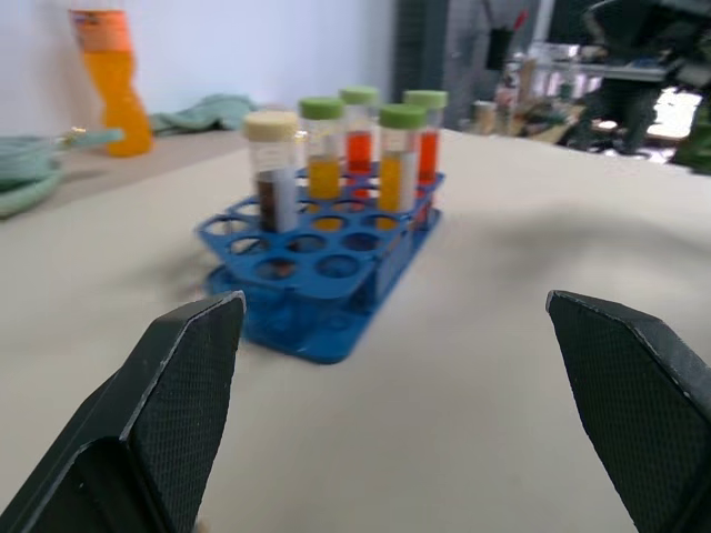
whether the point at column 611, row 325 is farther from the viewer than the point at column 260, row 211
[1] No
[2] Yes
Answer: 1
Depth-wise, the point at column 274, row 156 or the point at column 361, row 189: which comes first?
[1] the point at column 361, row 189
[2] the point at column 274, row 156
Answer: 2
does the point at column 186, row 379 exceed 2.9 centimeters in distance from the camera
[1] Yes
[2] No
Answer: 1
